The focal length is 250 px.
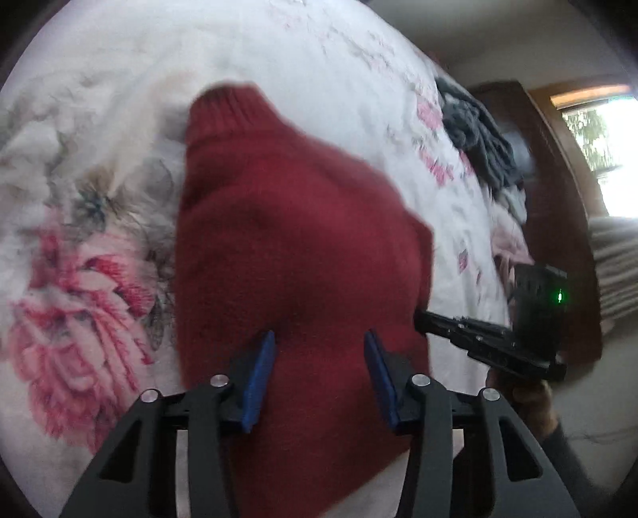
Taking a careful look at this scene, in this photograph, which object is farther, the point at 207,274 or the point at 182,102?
the point at 182,102

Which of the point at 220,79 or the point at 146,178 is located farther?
the point at 220,79

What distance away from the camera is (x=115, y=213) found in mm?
91

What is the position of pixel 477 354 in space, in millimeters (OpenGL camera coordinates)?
(125, -66, -154)

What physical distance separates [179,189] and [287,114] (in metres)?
0.14

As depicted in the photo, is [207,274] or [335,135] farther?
[335,135]

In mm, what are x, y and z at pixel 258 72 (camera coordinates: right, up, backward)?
(-63, 209, -189)

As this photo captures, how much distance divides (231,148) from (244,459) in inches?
6.24

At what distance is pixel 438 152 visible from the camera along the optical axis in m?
0.46

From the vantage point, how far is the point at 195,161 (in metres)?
0.11

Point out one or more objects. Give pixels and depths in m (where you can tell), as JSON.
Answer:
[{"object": "red sweater", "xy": [295, 255], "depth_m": 0.121}, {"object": "floral bedspread", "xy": [79, 247]}]

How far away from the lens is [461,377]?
345 millimetres

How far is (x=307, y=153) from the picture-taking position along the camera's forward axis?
0.15 m

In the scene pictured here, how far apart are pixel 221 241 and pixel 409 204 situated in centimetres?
27.6

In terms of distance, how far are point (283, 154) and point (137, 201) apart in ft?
0.29

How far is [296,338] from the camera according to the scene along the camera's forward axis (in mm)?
116

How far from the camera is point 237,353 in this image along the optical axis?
0.10m

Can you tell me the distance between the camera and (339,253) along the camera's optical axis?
0.459 feet
